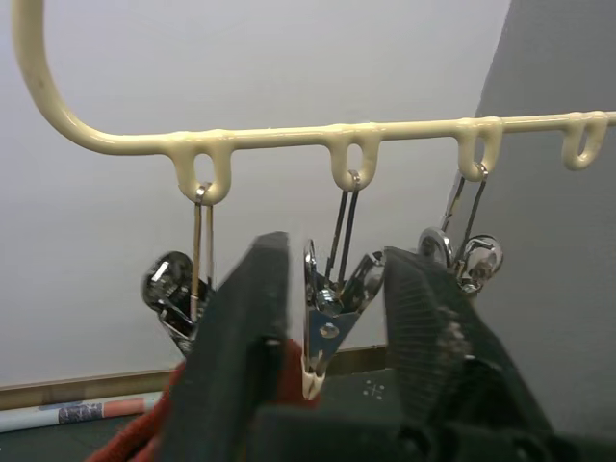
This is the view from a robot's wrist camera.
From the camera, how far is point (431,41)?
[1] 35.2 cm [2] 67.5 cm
2
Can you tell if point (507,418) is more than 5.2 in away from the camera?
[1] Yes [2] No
2
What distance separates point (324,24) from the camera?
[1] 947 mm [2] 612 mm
2
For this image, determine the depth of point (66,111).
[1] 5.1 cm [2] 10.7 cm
2
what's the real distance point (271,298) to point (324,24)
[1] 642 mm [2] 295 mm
1
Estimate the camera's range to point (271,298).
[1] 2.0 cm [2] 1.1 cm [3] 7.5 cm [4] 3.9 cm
3
